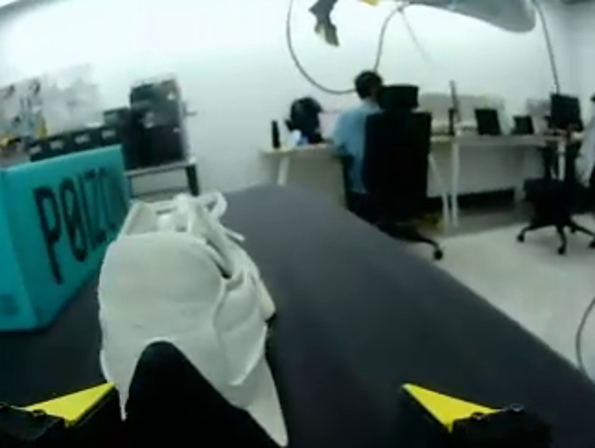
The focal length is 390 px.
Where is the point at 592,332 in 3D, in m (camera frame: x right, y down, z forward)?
(1.392, 0.476, 1.380)

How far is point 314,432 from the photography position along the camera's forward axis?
0.607 feet

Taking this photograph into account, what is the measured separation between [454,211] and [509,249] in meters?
0.655

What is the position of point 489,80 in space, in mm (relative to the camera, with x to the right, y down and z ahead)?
(1951, -1452, 3406)

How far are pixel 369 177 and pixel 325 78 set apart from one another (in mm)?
1342

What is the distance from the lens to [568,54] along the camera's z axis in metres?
3.535

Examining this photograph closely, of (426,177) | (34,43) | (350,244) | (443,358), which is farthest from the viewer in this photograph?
(34,43)

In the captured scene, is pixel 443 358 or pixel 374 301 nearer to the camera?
pixel 443 358

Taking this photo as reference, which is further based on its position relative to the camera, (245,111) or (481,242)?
(245,111)

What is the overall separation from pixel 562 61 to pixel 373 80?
10.757 feet

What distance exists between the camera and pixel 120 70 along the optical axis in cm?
282.7

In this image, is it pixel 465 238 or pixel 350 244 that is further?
pixel 465 238

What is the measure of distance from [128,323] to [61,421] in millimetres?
79

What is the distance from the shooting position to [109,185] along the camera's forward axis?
0.556 metres

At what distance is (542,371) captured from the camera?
205 mm

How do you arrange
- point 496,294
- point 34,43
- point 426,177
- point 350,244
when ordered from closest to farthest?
point 350,244 → point 496,294 → point 426,177 → point 34,43

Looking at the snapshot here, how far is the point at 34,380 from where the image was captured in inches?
8.89

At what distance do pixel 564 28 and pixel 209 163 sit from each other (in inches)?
175.78

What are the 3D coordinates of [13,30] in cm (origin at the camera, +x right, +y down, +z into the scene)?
(-253.4, -183.7, 253.6)

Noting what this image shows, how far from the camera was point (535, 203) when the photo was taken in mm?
2681

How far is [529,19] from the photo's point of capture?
0.711m

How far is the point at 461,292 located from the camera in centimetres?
33.1

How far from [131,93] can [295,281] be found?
2731 millimetres
